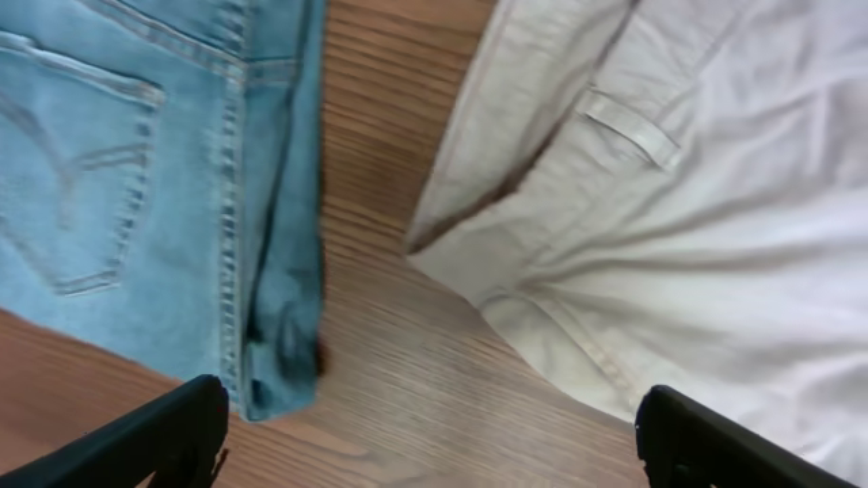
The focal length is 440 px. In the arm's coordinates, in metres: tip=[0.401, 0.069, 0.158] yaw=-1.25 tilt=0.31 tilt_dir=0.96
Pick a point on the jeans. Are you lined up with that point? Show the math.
Jeans: at (160, 88)
Spot straight below the gripper: (487, 246)
Offset right in the image ≈ -0.163 m
Offset up in the image ≈ 0.083 m
Image right, in the arm's axes = (cos(yaw), sin(yaw)) = (cos(-1.25), sin(-1.25)) = (0.315, -0.949)
Image up, in the arm's axes = (-sin(yaw), cos(yaw)) = (0.949, 0.315)
Move = offset right · image right + offset up · image up = -0.163 · (0.315, -0.949) + 0.083 · (0.949, 0.315) = (0.027, 0.181) m
New position = tip + move = (0.401, 0.069) + (0.027, 0.181) = (0.428, 0.250) m
Distance to move = √(0.027² + 0.181²) = 0.183 m
Lined up (within 0.02 m)? 0.183 ≥ 0.02, so no
